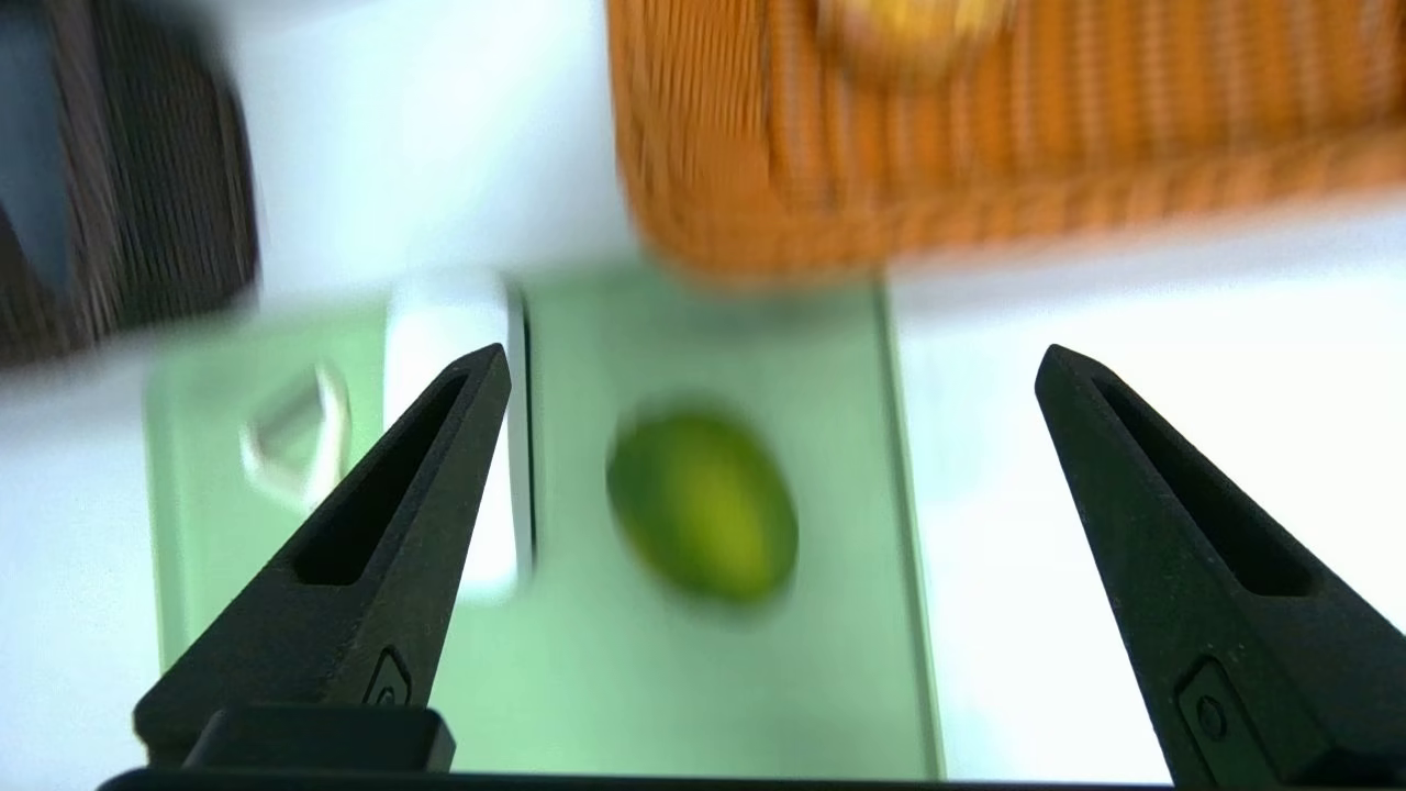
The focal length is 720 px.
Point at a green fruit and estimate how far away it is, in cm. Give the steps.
Position in the image: (700, 498)
Edges: (661, 416), (746, 602)
Size in pixels = √((746 - 661)² + (602 - 416)²) = 205 px
True size ≈ 7.3 cm
Distance = focal length · true size / size in pixels = 720 · 7.3 / 205 = 25.6 cm
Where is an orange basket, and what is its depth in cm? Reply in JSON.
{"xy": [1145, 111], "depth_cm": 26.7}
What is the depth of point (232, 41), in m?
0.392
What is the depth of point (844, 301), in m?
0.298
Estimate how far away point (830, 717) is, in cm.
29.3
